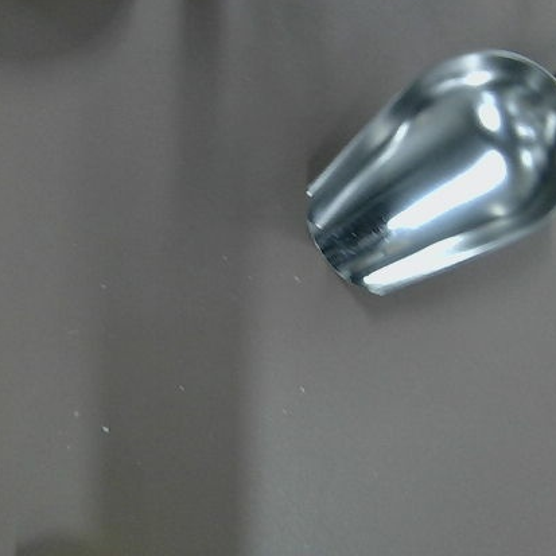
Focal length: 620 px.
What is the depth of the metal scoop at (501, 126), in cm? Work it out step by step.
Actual size ≈ 9.4 cm
Edge pixels: (471, 53), (541, 223)
Apparent size = √((541 − 471)² + (223 − 53)²) = 184 px
Distance from the camera = focal length × actual size ÷ apparent size = 620 × 9.4 ÷ 184 = 31.7 cm
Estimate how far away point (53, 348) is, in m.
0.369
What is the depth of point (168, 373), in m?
0.363
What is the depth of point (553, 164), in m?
0.316
